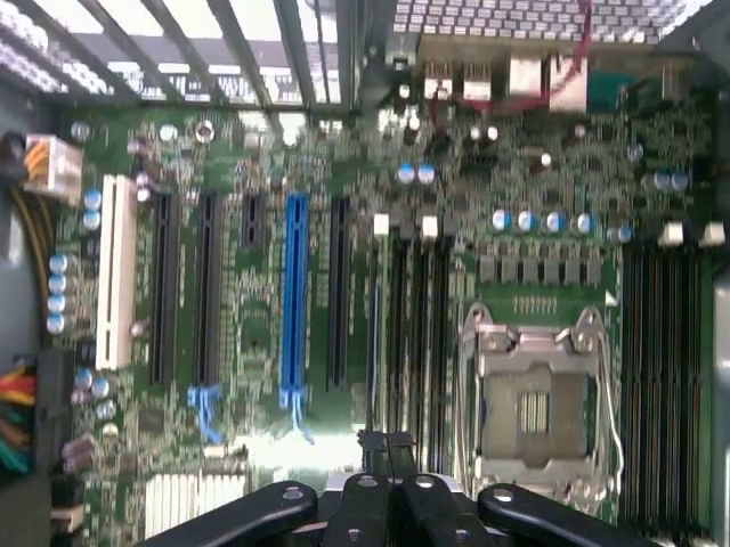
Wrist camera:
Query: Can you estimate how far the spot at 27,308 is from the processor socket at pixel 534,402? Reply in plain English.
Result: The processor socket at pixel 534,402 and the spot at 27,308 are 9.6 inches apart.
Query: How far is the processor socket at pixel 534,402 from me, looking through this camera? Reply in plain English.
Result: From the lens, the processor socket at pixel 534,402 is about 8.6 inches away.
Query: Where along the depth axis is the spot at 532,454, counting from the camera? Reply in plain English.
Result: In camera coordinates, the spot at 532,454 has a depth of 8.5 inches.
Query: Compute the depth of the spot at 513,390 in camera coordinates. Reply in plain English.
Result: In this image, the depth of the spot at 513,390 is roughly 8.6 inches.
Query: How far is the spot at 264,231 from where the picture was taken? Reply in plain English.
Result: Relative to the camera, the spot at 264,231 sits at a depth of 8.6 inches.
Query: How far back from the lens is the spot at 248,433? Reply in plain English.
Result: The camera sees the spot at 248,433 at a depth of 8.5 inches.
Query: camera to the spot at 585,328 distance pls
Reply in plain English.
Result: The camera is separated from the spot at 585,328 by 8.7 inches.
